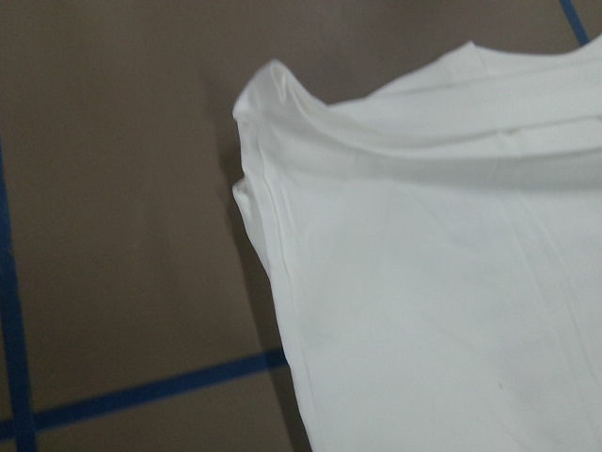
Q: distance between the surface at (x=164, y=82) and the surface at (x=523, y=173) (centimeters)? 23.0
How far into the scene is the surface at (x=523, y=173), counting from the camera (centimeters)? 27.7
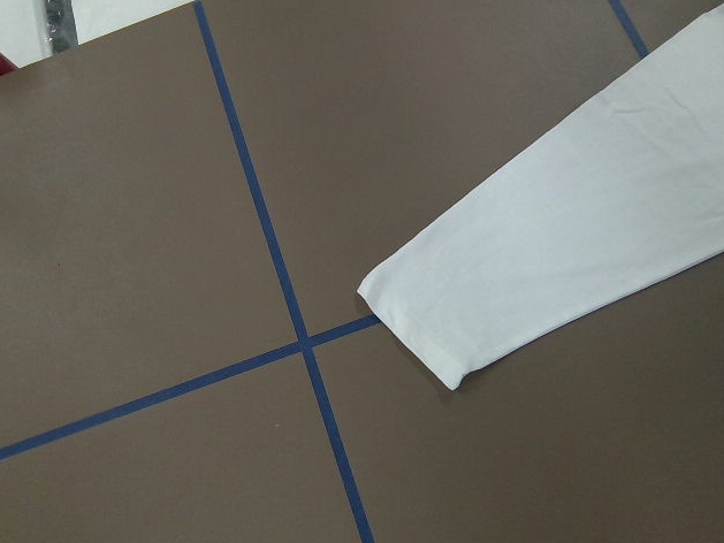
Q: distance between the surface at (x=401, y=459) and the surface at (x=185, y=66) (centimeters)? 45.8
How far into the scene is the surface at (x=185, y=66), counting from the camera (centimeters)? 57.6
